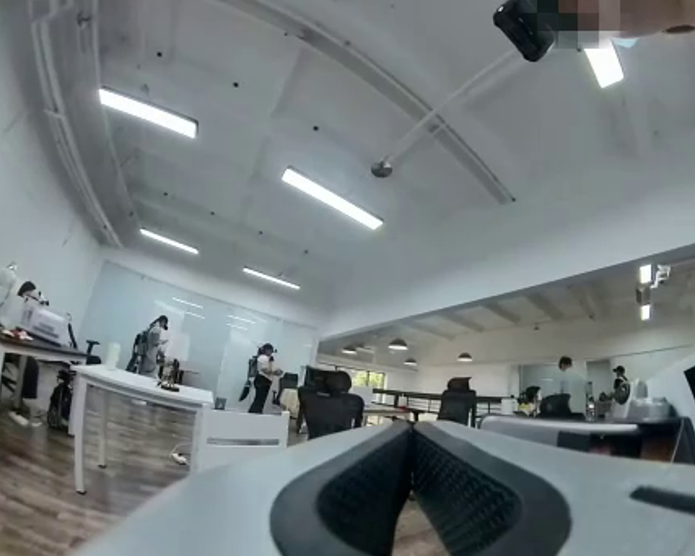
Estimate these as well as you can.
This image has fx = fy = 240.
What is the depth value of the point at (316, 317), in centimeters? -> approx. 671.1 cm
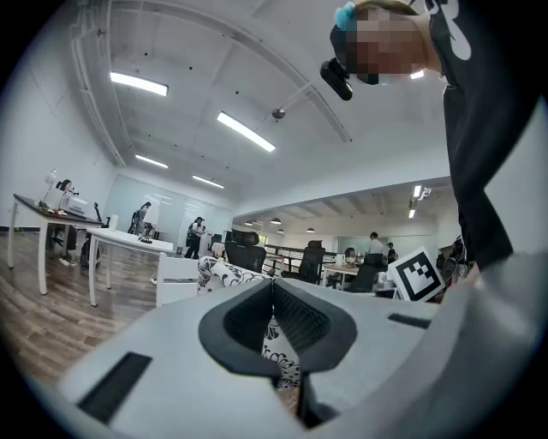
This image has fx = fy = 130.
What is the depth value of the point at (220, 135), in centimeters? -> approx. 322.1 cm
